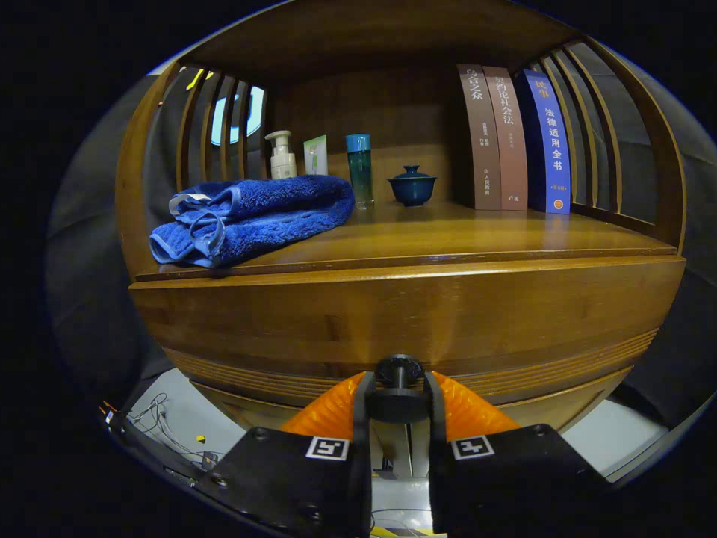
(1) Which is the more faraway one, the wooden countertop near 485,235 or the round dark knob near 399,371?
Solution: the wooden countertop
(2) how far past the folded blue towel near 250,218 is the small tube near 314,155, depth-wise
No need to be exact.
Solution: 7 inches
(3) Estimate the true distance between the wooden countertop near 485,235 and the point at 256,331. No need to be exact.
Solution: 6 inches
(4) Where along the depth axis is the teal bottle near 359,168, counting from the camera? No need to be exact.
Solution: 14 inches
